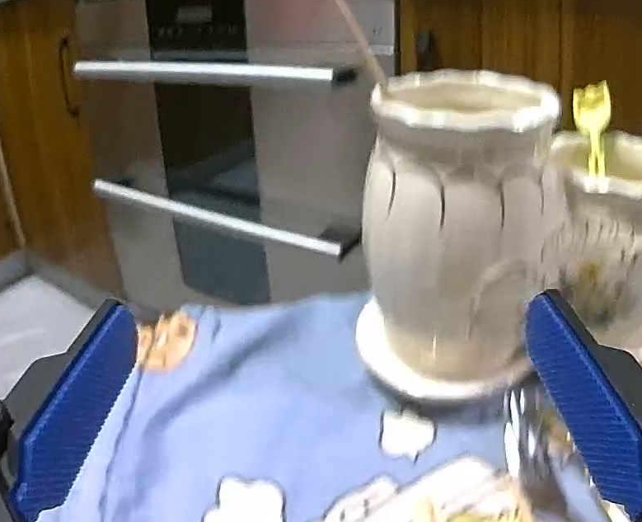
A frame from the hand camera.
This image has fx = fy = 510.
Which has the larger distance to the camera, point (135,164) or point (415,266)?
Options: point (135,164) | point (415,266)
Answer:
point (135,164)
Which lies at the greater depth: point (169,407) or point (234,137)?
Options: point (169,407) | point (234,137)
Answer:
point (234,137)
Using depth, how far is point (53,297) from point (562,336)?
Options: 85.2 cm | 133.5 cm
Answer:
133.5 cm
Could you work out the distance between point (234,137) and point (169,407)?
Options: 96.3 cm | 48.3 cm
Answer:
48.3 cm
